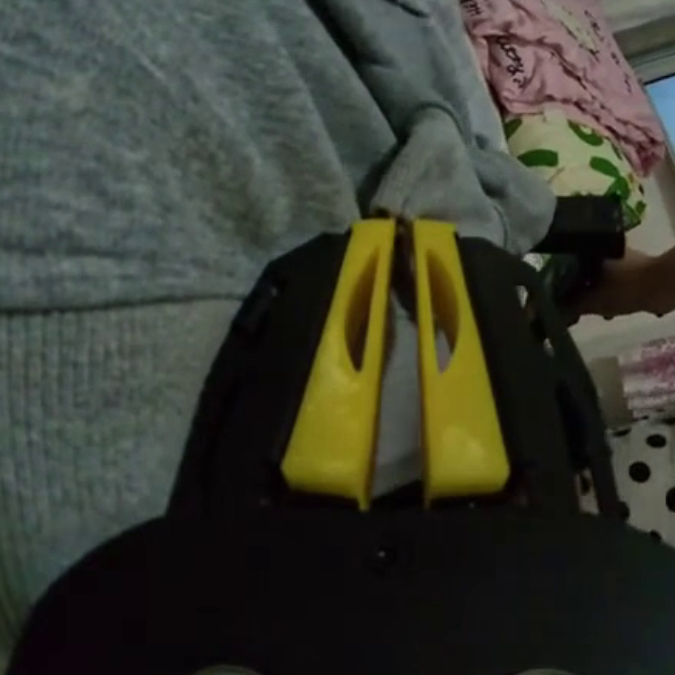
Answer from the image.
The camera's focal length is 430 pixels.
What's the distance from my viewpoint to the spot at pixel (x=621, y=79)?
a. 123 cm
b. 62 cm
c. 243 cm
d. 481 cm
a
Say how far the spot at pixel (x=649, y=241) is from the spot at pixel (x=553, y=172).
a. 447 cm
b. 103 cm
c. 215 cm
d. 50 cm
b
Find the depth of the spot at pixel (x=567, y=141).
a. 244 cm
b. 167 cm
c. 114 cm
c
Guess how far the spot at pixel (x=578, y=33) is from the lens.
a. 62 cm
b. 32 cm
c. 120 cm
c
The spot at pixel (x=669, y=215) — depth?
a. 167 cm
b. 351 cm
a
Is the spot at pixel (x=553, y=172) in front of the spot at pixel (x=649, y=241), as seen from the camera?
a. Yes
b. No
a
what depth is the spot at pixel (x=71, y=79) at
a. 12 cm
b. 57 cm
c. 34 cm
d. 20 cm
a
